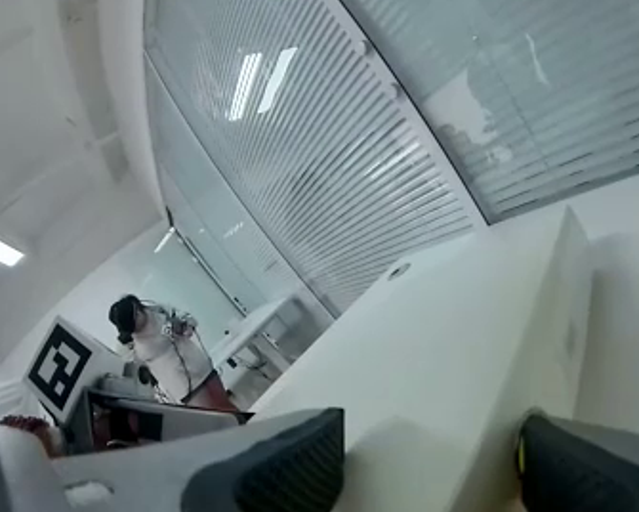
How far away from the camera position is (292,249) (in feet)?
4.438

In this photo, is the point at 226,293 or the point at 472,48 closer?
the point at 472,48

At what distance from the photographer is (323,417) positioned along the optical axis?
0.285 ft

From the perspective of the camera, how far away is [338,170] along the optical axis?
0.793 metres

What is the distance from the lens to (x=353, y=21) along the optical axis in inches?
19.52

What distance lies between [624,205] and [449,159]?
328mm

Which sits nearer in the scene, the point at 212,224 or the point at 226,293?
the point at 212,224

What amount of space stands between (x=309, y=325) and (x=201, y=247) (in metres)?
1.883

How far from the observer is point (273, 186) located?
114.4 cm

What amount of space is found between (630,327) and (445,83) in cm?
48.2

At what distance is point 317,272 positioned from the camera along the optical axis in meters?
1.300

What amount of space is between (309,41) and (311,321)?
1.551 metres

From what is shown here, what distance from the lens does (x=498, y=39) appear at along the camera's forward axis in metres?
0.328

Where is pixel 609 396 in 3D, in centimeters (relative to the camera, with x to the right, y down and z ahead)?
(17.7, 9.3, 10.9)

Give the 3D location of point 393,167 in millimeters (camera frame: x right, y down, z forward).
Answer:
(161, -206, 634)

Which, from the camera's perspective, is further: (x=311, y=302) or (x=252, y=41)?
(x=311, y=302)

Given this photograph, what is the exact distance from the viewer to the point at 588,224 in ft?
0.876
